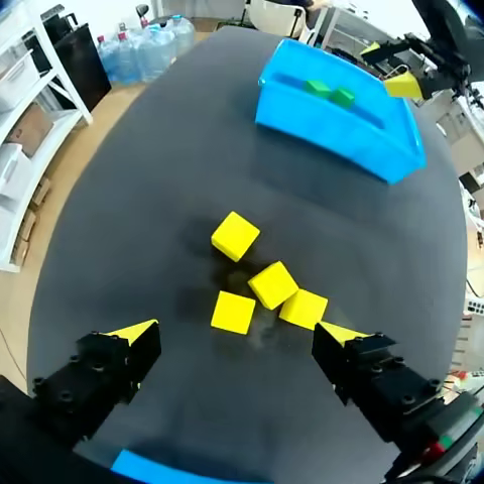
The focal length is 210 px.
**Question:** To get to the yellow cube near x=236, y=234 in this view, which way must the green cube near x=317, y=88 slide, left or right?
**Answer:** Left

**Question:** Estimate the width of the yellow cube near x=236, y=234: is it above 1.3cm? Return a boolean.
**Answer:** True

**Question:** Image-space vertical direction needed to move the yellow cube near x=236, y=234 onto the green cube near x=317, y=88: up or down?
**Answer:** Up

